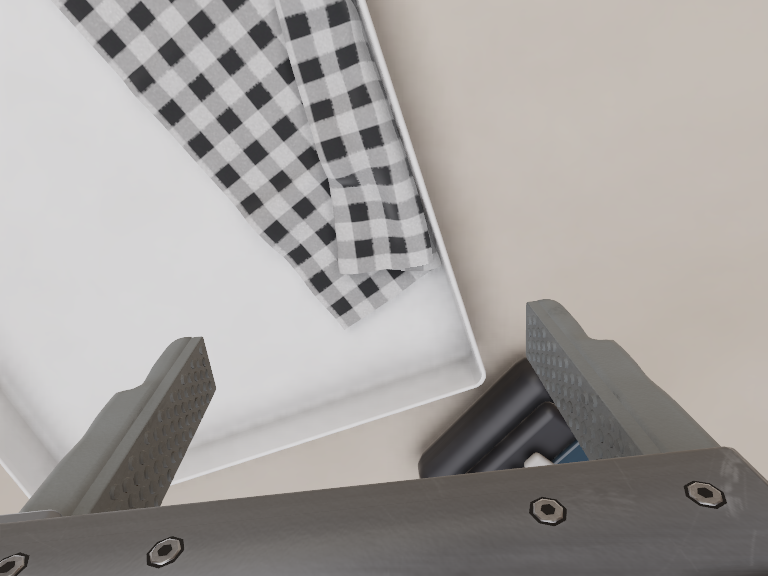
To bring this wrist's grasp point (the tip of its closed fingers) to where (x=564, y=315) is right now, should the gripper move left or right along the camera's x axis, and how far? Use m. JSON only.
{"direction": "right", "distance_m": 0.057}

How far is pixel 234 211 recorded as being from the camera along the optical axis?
0.391 meters

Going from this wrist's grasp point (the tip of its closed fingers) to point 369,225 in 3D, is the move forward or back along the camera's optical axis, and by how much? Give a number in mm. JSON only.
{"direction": "forward", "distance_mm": 219}

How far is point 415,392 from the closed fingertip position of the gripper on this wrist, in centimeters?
27.1

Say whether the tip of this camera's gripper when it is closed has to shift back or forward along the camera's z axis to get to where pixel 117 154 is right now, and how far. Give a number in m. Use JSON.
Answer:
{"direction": "forward", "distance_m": 0.209}

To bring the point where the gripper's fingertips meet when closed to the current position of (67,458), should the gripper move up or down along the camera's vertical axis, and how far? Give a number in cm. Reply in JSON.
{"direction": "down", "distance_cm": 1.7}

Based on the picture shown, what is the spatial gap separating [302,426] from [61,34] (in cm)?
33.9

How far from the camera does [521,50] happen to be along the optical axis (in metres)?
0.361

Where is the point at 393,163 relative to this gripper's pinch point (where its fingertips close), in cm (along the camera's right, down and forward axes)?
(1.2, -10.5, 19.0)

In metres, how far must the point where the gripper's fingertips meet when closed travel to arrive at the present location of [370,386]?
0.298

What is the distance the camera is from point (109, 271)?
0.405 m

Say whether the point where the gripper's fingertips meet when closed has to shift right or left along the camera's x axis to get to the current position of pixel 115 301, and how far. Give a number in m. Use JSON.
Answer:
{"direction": "left", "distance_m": 0.215}

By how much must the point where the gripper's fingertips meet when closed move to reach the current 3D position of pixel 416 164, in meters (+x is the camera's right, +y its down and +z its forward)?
(0.027, -0.101, 0.176)

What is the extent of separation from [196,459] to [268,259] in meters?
0.193

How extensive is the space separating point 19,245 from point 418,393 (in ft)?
1.103

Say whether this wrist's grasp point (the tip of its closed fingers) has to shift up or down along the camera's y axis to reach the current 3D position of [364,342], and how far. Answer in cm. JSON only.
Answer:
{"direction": "down", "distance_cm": 2.9}

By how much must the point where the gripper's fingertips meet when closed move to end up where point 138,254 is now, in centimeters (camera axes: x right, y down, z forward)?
(-18.9, -4.5, 23.8)

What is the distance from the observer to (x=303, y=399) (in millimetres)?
458

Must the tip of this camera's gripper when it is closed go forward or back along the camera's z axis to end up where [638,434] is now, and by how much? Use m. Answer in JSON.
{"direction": "back", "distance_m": 0.065}

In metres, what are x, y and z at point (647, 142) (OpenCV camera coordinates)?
(0.202, -0.112, 0.388)
